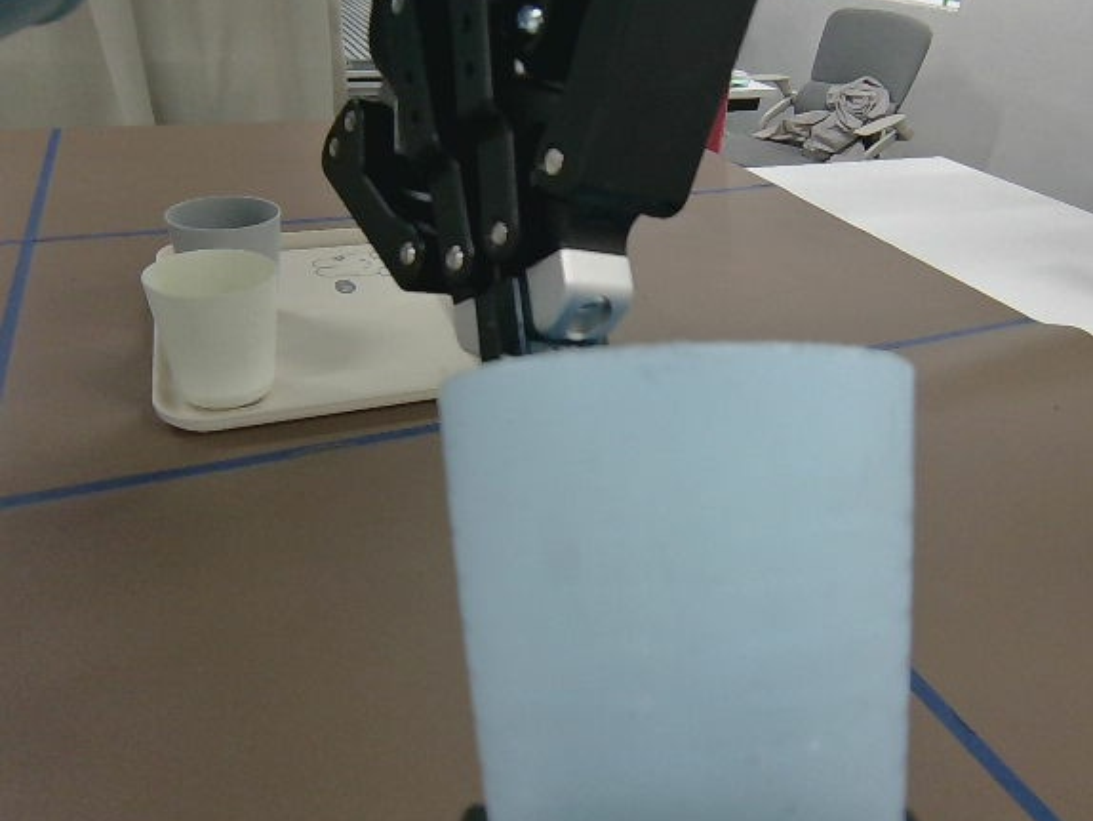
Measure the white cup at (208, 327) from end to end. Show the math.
True span ≈ 10.0 cm
Edges: (208, 250), (208, 408)
Apparent span = 408 - 250 = 158 px
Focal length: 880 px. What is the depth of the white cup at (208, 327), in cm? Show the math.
Distance = focal length × true span / apparent span = 880 × 10.0 / 158 = 55.7 cm
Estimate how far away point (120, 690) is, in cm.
36.8
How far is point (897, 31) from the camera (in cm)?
285.7
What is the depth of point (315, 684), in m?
0.38
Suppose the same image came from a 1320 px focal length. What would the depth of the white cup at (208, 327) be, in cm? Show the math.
Distance = focal length × true span / apparent span = 1320 × 10.0 / 158 = 83.5 cm
